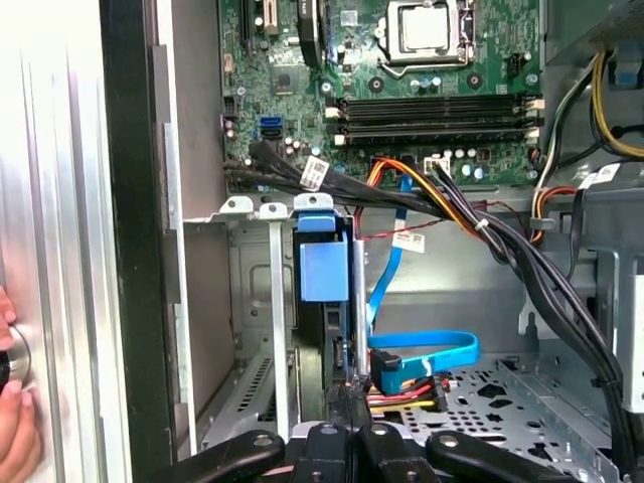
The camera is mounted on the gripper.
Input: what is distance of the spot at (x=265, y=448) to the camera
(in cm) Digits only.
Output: 10.3
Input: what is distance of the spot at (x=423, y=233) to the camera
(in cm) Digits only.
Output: 32.9
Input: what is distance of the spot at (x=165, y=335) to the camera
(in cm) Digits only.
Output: 16.6
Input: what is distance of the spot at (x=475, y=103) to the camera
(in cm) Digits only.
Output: 29.6
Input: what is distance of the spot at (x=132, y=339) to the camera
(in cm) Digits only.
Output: 16.5
